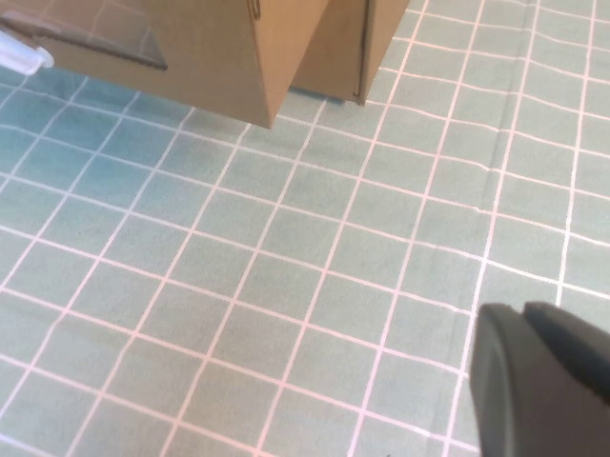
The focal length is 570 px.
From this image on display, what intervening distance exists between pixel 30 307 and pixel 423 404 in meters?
0.245

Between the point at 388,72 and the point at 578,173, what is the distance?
6.47 inches

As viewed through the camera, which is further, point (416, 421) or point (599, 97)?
point (599, 97)

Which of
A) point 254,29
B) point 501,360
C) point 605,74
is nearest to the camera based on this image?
point 501,360

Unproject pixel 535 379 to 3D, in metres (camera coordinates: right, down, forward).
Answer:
(0.032, 0.020, 0.079)

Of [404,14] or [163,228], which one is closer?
[163,228]

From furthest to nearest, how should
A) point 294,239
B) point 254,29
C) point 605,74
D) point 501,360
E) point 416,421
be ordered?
point 605,74 > point 294,239 > point 416,421 > point 254,29 > point 501,360

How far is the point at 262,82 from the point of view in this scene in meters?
0.242

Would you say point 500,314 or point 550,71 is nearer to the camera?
point 500,314

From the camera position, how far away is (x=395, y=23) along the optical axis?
0.479 meters

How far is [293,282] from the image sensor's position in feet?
1.205

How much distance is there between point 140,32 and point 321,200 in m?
0.188

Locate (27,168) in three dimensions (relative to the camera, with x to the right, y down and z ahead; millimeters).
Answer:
(-197, -48, 423)

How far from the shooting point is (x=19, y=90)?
46.7 cm

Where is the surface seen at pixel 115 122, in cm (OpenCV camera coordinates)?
(-14.0, -8.7, 44.6)

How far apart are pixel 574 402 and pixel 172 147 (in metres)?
0.391

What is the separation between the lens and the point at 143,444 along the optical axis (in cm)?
31.5

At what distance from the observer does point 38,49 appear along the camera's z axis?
0.910 ft

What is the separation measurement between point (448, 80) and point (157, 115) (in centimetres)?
23.2

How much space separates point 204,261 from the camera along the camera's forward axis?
1.237 ft

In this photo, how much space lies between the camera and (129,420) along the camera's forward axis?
32.2cm

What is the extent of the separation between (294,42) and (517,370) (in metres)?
0.213

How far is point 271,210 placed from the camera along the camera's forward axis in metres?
0.398
